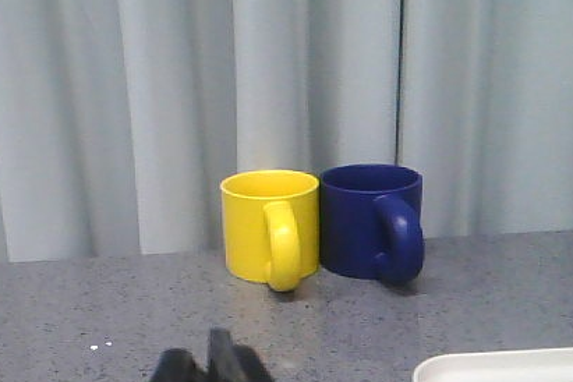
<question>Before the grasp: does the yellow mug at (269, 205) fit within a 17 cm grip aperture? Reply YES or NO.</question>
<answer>YES</answer>
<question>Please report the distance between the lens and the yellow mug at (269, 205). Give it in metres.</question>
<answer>0.580 m</answer>
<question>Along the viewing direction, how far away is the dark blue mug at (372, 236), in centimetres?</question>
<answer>58.6 cm</answer>
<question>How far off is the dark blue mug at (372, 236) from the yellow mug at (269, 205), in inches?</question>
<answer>3.7 in</answer>
